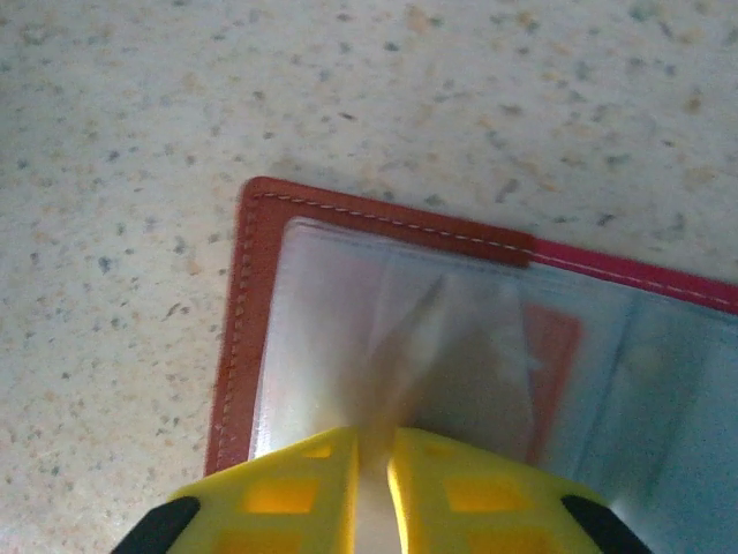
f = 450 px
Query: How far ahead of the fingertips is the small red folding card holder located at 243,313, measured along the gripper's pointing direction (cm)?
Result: 2.0 cm
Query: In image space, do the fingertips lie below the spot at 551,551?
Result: No
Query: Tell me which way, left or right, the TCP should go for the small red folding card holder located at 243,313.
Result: Left
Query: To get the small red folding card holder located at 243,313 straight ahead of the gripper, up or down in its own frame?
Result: Up
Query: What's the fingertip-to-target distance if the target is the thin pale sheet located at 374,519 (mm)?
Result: 17 mm
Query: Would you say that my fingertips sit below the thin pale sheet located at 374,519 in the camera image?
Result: No
